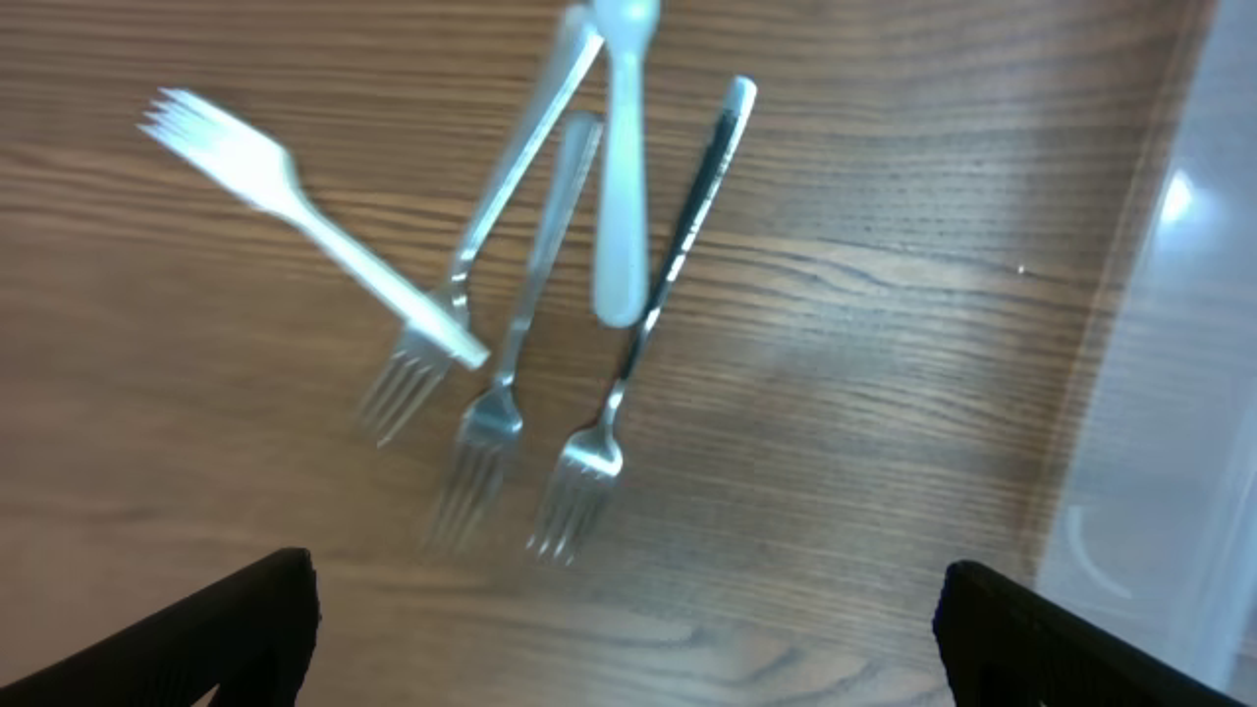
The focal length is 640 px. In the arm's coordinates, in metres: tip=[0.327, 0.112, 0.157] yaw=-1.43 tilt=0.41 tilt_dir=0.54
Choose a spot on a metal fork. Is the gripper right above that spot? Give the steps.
Metal fork: at (592, 460)
Where the gripper would land: (695, 410)
Offset right in the picture ≈ -0.042 m
Offset up in the picture ≈ -0.023 m
Picture right, in the arm's axes = (cos(yaw), sin(yaw)) = (cos(-1.43), sin(-1.43)) = (0.140, -0.990)
Picture up, in the arm's axes = (-sin(yaw), cos(yaw)) = (0.990, 0.140)
Move = offset right · picture right + offset up · picture up = -0.042 · (0.140, -0.990) + (-0.023) · (0.990, 0.140) = (-0.029, 0.038) m
New position = tip + move = (0.327, 0.112) + (-0.029, 0.038) = (0.298, 0.150) m
Distance to move = √((-0.029)² + 0.038²) = 0.048 m
Lined up (within 0.02 m)? 0.048 ≥ 0.02, so no
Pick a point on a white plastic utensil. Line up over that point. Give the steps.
White plastic utensil: at (625, 195)
Where the gripper would land: (695, 410)
Offset right in the picture ≈ -0.029 m
Offset up in the picture ≈ 0.085 m
Picture right, in the arm's axes = (cos(yaw), sin(yaw)) = (cos(-1.43), sin(-1.43)) = (0.140, -0.990)
Picture up, in the arm's axes = (-sin(yaw), cos(yaw)) = (0.990, 0.140)
Move = offset right · picture right + offset up · picture up = -0.029 · (0.140, -0.990) + 0.085 · (0.990, 0.140) = (0.080, 0.041) m
New position = tip + move = (0.327, 0.112) + (0.080, 0.041) = (0.407, 0.153) m
Distance to move = √(0.080² + 0.041²) = 0.090 m
Lined up to begin with (within 0.02 m)? 0.090 ≥ 0.02, so no
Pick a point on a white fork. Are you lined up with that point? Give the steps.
White fork: at (207, 136)
Where the gripper would land: (695, 410)
Offset right in the picture ≈ -0.218 m
Offset up in the picture ≈ 0.114 m
Picture right, in the arm's axes = (cos(yaw), sin(yaw)) = (cos(-1.43), sin(-1.43)) = (0.140, -0.990)
Picture up, in the arm's axes = (-sin(yaw), cos(yaw)) = (0.990, 0.140)
Move = offset right · picture right + offset up · picture up = -0.218 · (0.140, -0.990) + 0.114 · (0.990, 0.140) = (0.082, 0.232) m
New position = tip + move = (0.327, 0.112) + (0.082, 0.232) = (0.409, 0.344) m
Distance to move = √(0.082² + 0.232²) = 0.246 m
Lined up (within 0.02 m)? 0.246 ≥ 0.02, so no
